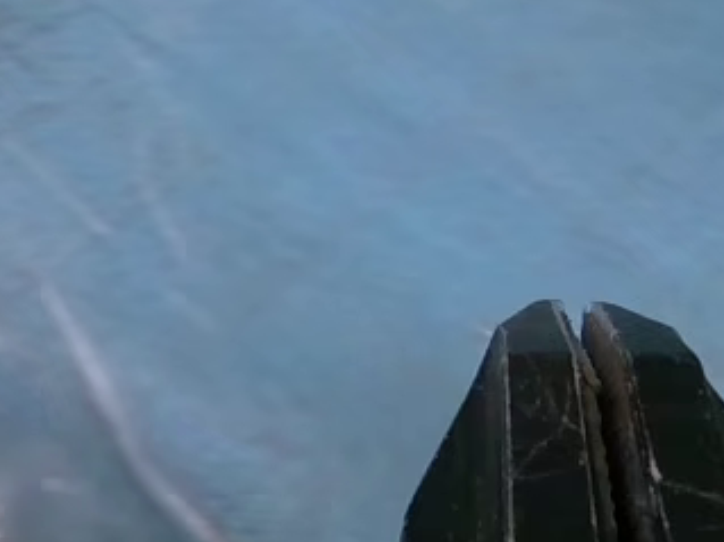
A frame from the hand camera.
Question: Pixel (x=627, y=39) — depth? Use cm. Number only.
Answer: 22.9

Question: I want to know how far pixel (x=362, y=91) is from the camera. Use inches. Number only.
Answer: 8.7

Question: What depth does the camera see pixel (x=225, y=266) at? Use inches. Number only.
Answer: 7.6

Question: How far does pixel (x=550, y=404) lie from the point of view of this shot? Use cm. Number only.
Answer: 7.5

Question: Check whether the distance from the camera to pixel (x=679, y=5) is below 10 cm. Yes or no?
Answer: no

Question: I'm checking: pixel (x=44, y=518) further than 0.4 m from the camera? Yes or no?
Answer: no

